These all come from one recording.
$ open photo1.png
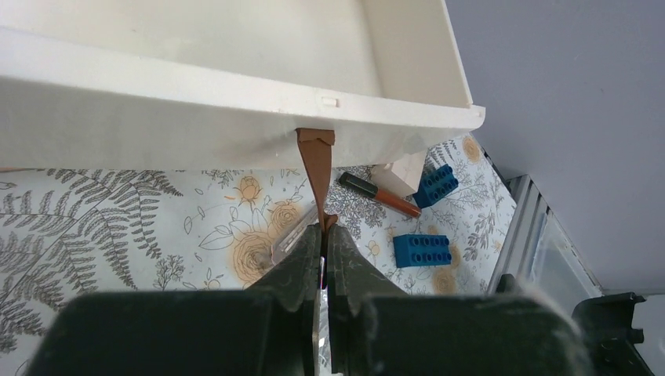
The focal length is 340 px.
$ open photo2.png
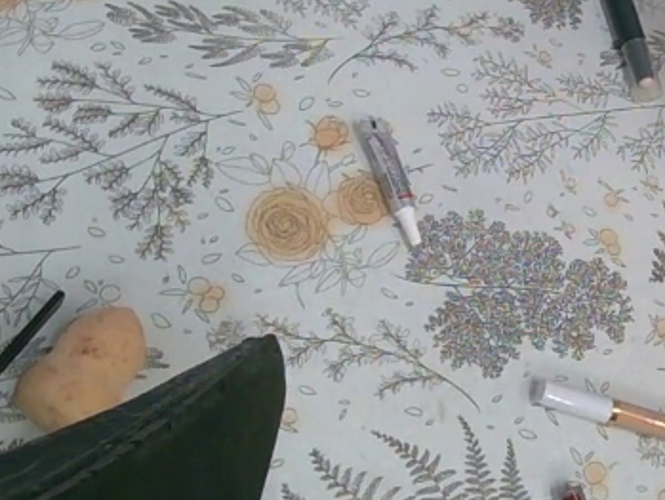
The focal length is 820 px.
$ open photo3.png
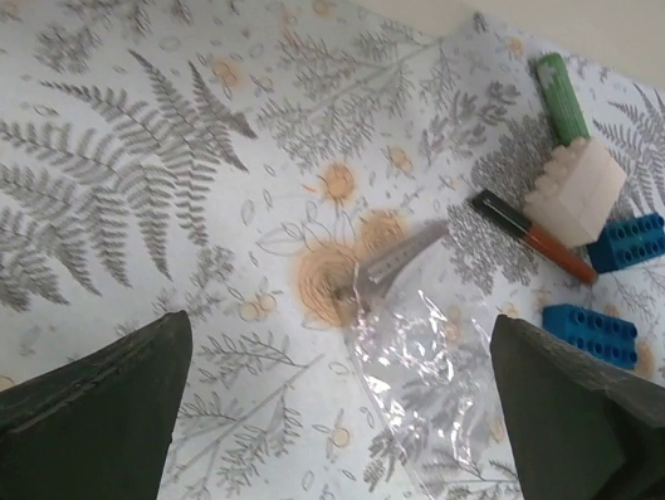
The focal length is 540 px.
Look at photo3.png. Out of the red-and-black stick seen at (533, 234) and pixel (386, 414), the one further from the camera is the red-and-black stick seen at (533, 234).
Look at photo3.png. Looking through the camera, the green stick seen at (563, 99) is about 37.5 cm away.
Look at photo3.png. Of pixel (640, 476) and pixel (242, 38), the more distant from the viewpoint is pixel (242, 38).
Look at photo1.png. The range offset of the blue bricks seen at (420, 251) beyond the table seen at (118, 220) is 12.8 cm.
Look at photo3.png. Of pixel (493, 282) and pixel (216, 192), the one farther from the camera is pixel (493, 282).
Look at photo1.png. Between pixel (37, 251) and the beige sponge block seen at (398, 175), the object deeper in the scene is the beige sponge block seen at (398, 175).
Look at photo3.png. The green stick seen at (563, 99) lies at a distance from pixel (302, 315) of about 24.7 cm.
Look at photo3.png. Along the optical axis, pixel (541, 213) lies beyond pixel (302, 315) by 7.1 cm.
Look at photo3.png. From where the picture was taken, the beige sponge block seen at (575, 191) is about 33.4 cm away.
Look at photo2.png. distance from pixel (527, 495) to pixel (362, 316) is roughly 11.9 cm
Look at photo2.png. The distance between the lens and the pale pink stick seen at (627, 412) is 40.2 cm.
